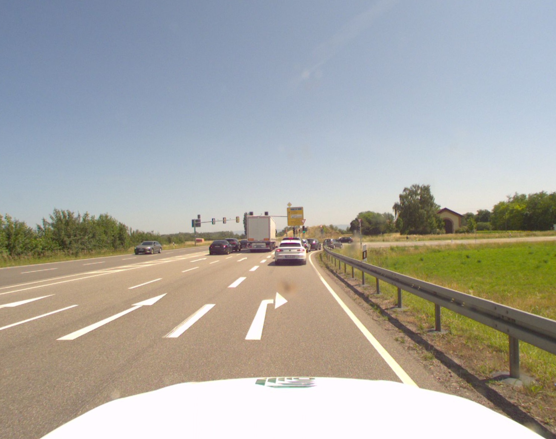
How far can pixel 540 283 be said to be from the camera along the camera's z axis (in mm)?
22697

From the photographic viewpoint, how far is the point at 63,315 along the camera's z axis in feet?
24.9

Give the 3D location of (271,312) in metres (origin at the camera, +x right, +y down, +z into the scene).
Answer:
(-0.13, 1.93, 7.53)

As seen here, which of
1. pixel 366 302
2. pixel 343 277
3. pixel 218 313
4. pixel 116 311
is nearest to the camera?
pixel 218 313

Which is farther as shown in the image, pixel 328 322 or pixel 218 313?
pixel 218 313

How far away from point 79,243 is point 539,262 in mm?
44189

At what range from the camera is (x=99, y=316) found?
7.45 meters

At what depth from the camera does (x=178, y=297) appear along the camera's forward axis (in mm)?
9636

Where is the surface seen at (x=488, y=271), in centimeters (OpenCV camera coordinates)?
(1732, 423, 2980)

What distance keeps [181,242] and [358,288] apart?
7083 cm

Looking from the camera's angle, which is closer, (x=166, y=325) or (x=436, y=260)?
(x=166, y=325)

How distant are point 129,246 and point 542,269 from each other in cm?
4417

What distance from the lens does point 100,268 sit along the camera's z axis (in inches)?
824

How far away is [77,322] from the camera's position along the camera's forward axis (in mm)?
7010

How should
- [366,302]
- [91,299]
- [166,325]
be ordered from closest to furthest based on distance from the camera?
[166,325] → [366,302] → [91,299]

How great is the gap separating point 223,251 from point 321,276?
22.6 meters

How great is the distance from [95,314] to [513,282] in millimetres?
25085

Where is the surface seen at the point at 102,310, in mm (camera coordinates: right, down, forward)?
(-3895, 2009, 8054)

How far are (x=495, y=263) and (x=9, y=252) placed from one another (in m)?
42.8

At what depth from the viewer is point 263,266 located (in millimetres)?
20064

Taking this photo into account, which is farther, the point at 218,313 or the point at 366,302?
the point at 366,302

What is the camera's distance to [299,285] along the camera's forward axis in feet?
38.7

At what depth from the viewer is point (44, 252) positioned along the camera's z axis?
106 ft
